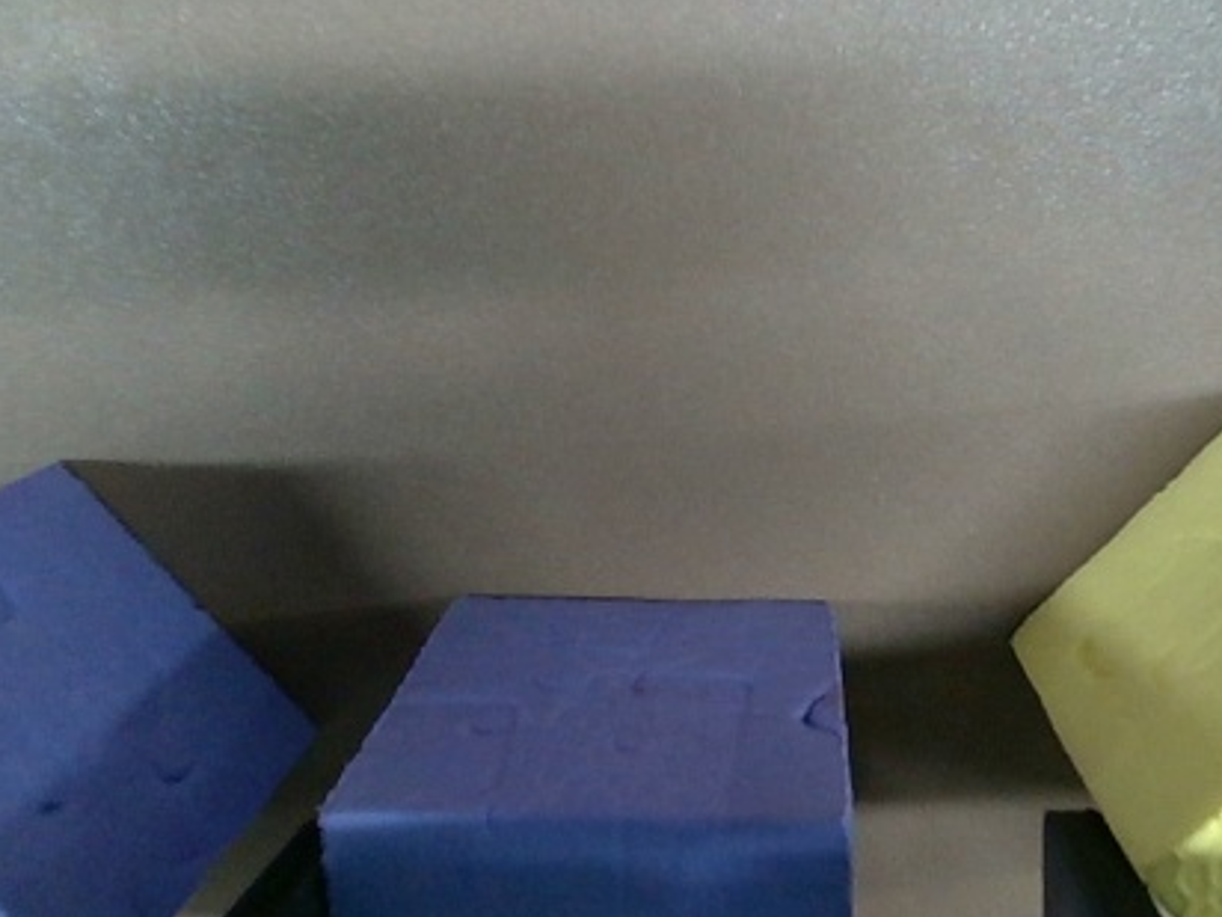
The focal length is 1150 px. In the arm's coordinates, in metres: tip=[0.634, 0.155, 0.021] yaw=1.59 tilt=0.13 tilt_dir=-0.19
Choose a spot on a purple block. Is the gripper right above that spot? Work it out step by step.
Purple block: pixel (594, 871)
Spot straight below the gripper: (708, 832)
Error right in the image: about -0.010 m
Error up in the image: about 0.018 m, ignoring height (the point only appears below the landing spot because of the viewpoint)
Image right, in the arm's axes = (cos(yaw), sin(yaw)) = (cos(1.59), sin(1.59)) = (-0.019, 1.000)
Image up, in the arm's axes = (-sin(yaw), cos(yaw)) = (-1.000, -0.019)
Move = error right * image right + error up * image up = -0.010 * (-0.019, 1.000) + 0.018 * (-1.000, -0.019) = (-0.018, -0.010) m
Target = tip + move = (0.634, 0.155) + (-0.018, -0.010) = (0.616, 0.145) m
Distance to move = sqrt((-0.018)^2 + (-0.010)^2) = 0.021 m
Lined up (within 0.02 m)? 0.021 >= 0.02, so no
